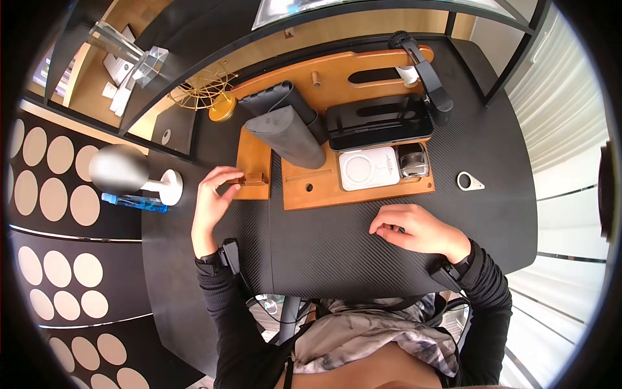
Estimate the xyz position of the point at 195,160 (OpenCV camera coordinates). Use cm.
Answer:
(-33.6, -9.0, 48.8)

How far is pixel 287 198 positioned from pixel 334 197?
0.284ft

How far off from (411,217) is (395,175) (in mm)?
84

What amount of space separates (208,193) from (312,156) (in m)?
0.19

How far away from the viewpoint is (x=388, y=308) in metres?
0.37

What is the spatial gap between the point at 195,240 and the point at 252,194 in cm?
15.0

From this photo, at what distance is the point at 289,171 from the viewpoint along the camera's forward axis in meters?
0.36

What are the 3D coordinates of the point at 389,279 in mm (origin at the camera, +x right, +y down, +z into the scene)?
(159, 182, 365)

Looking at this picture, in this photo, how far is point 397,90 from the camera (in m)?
0.25

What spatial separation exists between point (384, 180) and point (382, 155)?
4.3 cm

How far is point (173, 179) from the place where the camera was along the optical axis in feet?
1.51

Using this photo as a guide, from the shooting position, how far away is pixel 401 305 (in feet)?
1.22

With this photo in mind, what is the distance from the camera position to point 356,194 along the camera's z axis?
12.80 inches

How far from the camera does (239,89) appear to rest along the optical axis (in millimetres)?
217

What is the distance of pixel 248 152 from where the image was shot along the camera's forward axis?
40.8cm

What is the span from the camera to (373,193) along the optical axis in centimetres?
31.7

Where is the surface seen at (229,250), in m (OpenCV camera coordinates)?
(-0.157, 0.109, 0.337)

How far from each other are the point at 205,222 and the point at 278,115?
229mm
